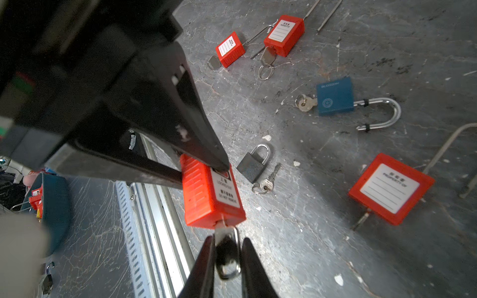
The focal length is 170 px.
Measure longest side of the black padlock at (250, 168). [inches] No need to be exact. 2 inches, roughly.
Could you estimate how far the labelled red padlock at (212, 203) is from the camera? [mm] 88 millimetres or so.
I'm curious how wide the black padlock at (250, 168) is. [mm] Roughly 31 millimetres.
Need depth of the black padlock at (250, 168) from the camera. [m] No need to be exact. The depth is 0.22 metres.
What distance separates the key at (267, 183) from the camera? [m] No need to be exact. Depth: 0.22 metres.
